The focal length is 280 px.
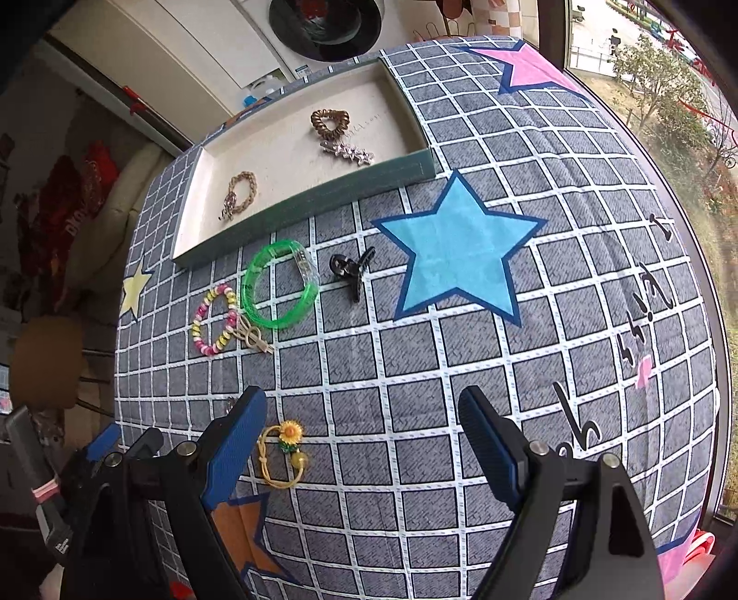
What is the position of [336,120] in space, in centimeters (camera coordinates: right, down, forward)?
(-2.9, -22.5, 27.2)

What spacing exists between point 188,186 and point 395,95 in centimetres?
28.9

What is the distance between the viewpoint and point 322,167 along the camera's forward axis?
258 millimetres

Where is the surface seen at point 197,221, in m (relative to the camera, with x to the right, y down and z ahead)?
(-0.214, -0.122, 0.312)

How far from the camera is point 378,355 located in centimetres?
20.0

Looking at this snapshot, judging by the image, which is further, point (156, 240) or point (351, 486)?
point (156, 240)

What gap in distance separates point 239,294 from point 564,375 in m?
0.283

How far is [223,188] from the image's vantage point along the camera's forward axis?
1.035ft

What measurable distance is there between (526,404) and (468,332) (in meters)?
0.064

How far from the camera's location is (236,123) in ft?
1.019

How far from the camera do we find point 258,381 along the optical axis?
0.753 feet

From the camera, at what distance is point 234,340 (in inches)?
9.79

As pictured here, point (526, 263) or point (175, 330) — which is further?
point (175, 330)

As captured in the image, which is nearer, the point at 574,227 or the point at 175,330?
the point at 574,227

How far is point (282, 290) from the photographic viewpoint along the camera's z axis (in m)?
0.242

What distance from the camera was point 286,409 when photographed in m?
0.212

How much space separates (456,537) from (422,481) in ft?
0.180

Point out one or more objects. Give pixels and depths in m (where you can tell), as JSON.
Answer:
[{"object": "beige clip", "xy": [253, 336], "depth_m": 0.237}, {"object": "green-sided tray", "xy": [322, 194], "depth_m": 0.220}, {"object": "rhinestone clip", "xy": [348, 153], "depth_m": 0.241}, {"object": "green bangle", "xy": [281, 286]}, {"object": "yellow sunflower cord bracelet", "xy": [283, 454]}, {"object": "braided bracelet", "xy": [240, 194]}]
